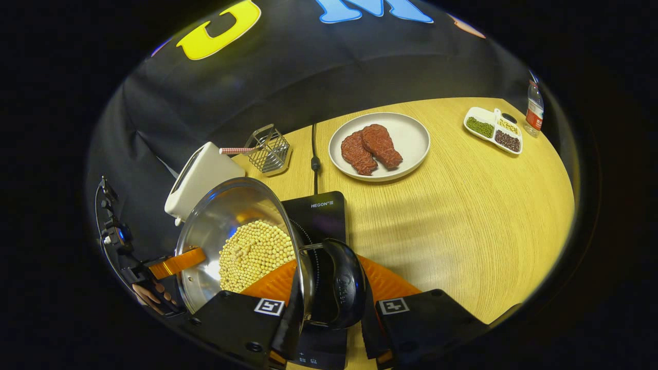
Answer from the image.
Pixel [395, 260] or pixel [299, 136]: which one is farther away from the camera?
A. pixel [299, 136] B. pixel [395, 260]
A
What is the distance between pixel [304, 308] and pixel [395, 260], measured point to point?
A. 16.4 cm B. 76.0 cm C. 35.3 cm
A
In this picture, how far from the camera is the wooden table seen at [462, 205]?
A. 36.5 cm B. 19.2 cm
B
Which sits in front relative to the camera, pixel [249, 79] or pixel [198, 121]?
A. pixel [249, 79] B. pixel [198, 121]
A
